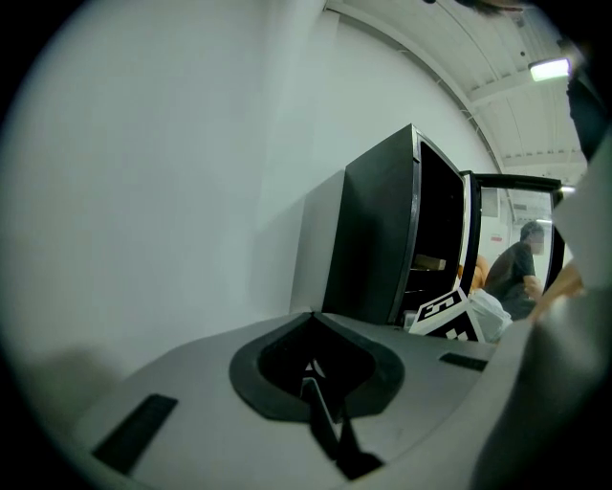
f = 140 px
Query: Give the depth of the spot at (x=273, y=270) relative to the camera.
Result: Depth: 49.6 cm.
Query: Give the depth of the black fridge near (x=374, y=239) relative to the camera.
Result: Depth: 39.5 cm.
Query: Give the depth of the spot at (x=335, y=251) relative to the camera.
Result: Depth: 60.8 cm.
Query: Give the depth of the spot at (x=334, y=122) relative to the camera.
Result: Depth: 55.9 cm.
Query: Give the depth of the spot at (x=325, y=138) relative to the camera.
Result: Depth: 56.0 cm.
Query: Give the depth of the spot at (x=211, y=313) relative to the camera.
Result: Depth: 44.0 cm.
